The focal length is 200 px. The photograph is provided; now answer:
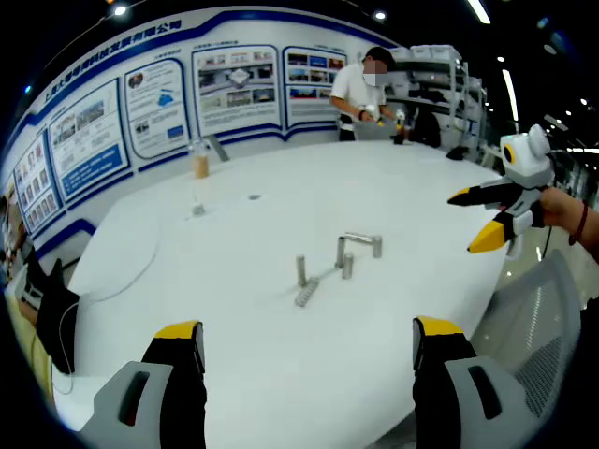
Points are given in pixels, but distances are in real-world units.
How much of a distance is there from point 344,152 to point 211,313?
1.010 meters

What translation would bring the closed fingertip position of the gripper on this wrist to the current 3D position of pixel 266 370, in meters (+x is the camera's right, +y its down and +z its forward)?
(-0.048, 0.108, 0.072)

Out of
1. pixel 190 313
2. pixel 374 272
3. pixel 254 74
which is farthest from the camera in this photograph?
pixel 254 74

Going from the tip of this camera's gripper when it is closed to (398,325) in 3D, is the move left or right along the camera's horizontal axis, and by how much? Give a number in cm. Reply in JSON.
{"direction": "right", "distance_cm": 12.4}

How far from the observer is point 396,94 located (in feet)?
6.530

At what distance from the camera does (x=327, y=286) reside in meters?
0.294

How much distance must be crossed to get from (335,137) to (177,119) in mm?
2091

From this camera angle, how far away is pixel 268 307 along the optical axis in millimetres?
267

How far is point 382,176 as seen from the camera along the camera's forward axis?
70.2cm

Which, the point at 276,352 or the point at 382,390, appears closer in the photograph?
the point at 382,390

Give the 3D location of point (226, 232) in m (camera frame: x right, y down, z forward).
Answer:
(-0.176, 0.007, 0.429)

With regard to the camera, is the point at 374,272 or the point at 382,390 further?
the point at 374,272

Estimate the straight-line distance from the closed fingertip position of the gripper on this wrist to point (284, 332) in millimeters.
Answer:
142

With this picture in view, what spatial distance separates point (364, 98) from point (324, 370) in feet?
5.644

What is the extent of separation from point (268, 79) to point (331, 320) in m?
2.395

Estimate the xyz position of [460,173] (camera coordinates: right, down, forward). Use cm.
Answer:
(86.5, -30.9, 81.3)

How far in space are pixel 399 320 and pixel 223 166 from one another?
988 millimetres

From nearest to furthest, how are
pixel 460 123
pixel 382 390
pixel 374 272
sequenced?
pixel 382 390 → pixel 374 272 → pixel 460 123

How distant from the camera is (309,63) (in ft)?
5.959

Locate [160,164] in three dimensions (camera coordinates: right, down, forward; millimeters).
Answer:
(-1554, -705, 1649)

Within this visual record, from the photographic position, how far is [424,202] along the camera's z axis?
515 millimetres

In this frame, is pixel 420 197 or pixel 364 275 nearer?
pixel 364 275

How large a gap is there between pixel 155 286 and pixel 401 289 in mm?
437

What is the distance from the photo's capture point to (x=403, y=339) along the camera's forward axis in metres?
0.207

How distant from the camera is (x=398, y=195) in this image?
553 millimetres

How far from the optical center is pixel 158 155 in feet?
5.218

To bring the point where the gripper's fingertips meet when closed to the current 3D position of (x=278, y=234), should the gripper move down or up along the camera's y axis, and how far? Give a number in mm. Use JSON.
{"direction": "up", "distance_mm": 48}
